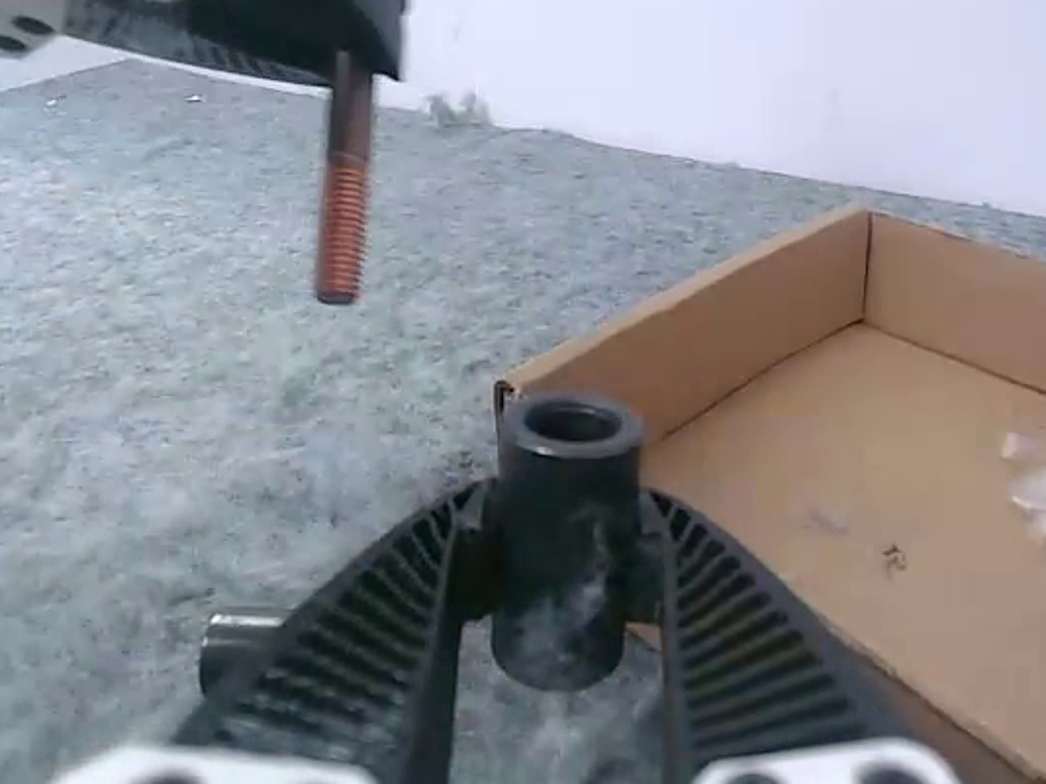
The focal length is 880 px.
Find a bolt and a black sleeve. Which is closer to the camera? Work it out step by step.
Bolt: at (341, 163), depth ≈ 17.1 cm
Black sleeve: at (563, 528), depth ≈ 10.4 cm
Comparison: 10.4 < 17.1
Closer: black sleeve
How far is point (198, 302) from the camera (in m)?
0.314
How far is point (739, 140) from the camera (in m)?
0.454
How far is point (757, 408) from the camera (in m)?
0.247
